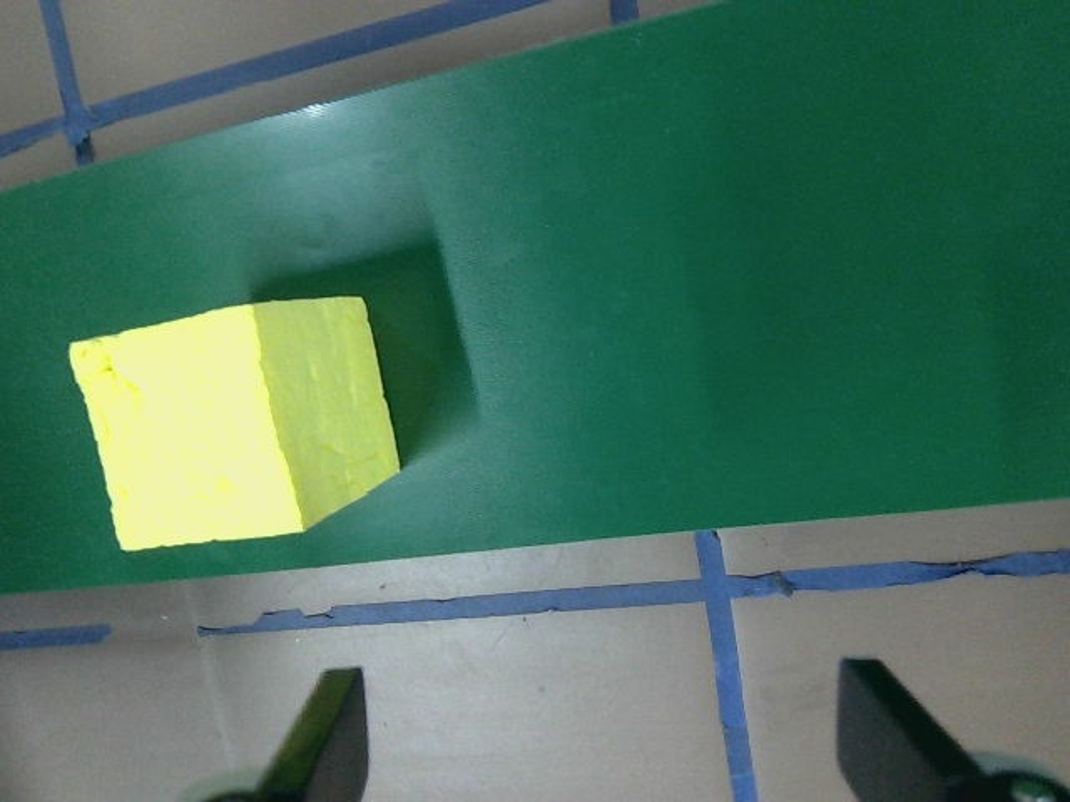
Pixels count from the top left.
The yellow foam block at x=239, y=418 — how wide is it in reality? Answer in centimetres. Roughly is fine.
Looks like 8 cm.

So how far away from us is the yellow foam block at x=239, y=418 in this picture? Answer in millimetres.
It's 200 mm away.

